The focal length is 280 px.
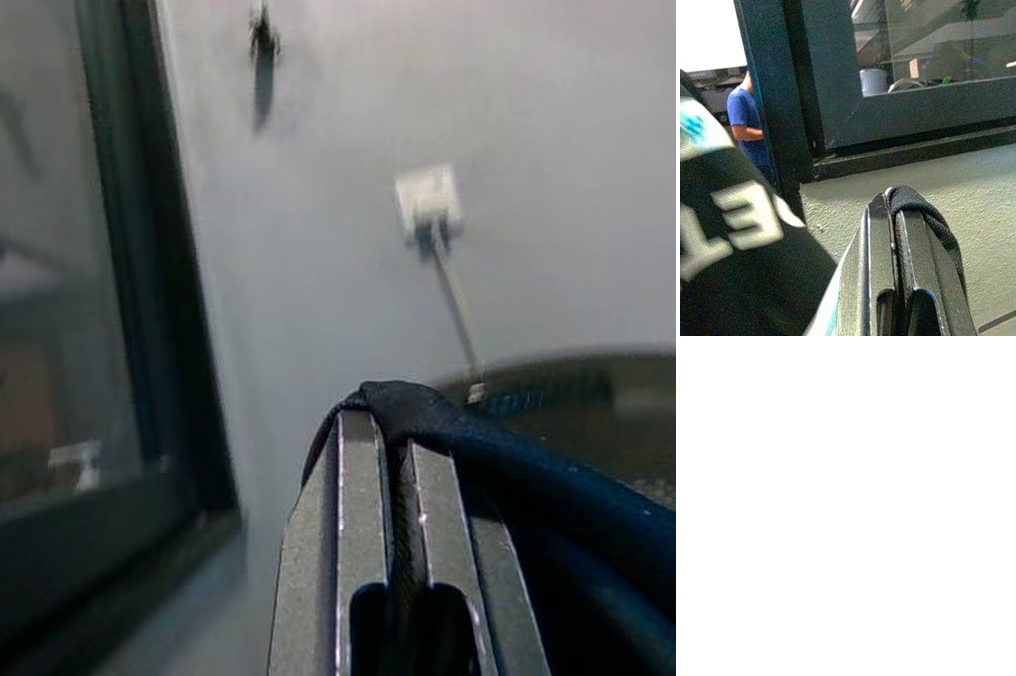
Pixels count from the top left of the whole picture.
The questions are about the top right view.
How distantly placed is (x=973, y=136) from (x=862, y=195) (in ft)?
0.68

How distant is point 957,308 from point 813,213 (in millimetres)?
356

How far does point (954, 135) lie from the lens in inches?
17.75

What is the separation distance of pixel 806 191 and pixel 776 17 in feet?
0.78

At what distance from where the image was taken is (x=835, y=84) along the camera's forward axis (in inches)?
16.02

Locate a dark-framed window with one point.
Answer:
(921, 104)

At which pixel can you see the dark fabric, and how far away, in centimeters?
[924,210], 8.9 centimeters

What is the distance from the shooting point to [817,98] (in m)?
0.40

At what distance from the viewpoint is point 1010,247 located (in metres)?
0.50

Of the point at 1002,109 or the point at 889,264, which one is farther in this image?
the point at 1002,109

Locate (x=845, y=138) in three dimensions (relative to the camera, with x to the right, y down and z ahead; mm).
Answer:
(-4, -43, 414)

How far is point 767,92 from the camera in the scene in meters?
0.39

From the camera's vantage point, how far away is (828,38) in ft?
1.30

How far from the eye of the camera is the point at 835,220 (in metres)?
0.42

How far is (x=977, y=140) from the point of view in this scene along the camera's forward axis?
17.72 inches

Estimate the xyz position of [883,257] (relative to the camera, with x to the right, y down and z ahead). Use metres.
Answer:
(0.009, 0.023, 0.073)

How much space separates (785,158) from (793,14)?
0.645ft
